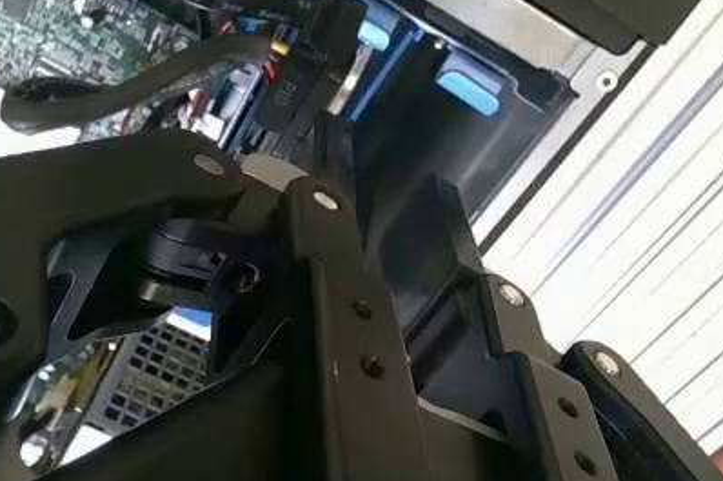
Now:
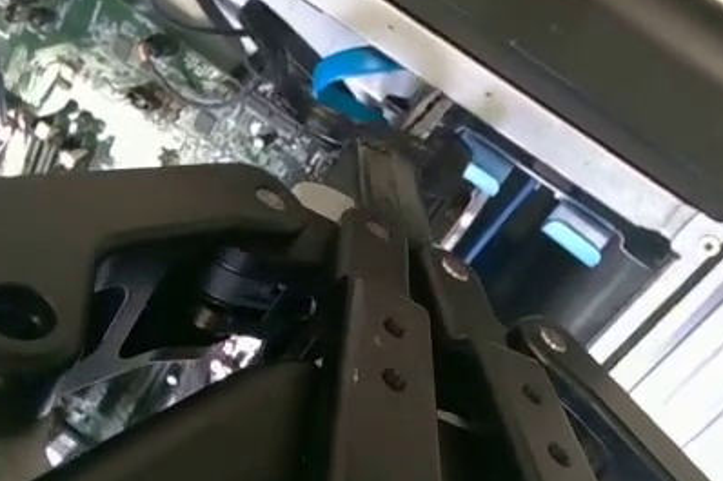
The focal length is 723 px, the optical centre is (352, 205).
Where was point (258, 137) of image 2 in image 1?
[85, 15]
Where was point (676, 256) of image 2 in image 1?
[575, 95]
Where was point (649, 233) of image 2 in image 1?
[548, 74]
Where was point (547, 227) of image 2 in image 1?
[443, 79]
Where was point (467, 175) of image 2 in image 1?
[361, 33]
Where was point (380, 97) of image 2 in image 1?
out of view
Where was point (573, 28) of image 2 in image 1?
out of view
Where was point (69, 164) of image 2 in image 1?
out of view
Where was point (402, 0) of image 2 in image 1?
out of view
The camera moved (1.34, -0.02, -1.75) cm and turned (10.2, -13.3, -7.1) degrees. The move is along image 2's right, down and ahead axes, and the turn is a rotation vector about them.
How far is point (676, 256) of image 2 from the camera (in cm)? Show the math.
Match in image 1: (575, 95)
Lens distortion: small
With the camera's turn undone = (575, 95) rotated by (-10.2, 13.3, 7.1) degrees = (779, 262)
Disparity in x = 779 - 676 = 103 px
Pixels from centre = 779 - 352 = 427 px
Depth = (focal length × move right - pixels from centre × move ahead) / disparity = (723 × 1.34 - 427 × (-1.75)) / 103 = (968.82 - (-747.25)) / 103 = 1716.07 / 103 = 16.7 cm
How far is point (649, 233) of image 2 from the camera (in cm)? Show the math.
Match in image 1: (548, 74)
Lens distortion: small
With the camera's turn undone = (548, 74) rotated by (-10.2, 13.3, 7.1) degrees = (748, 236)
Disparity in x = 748 - 649 = 99 px
Pixels from centre = 748 - 352 = 396 px
Depth = (focal length × move right - pixels from centre × move ahead) / disparity = (723 × 1.34 - 396 × (-1.75)) / 99 = (968.82 - (-693)) / 99 = 1661.82 / 99 = 16.8 cm
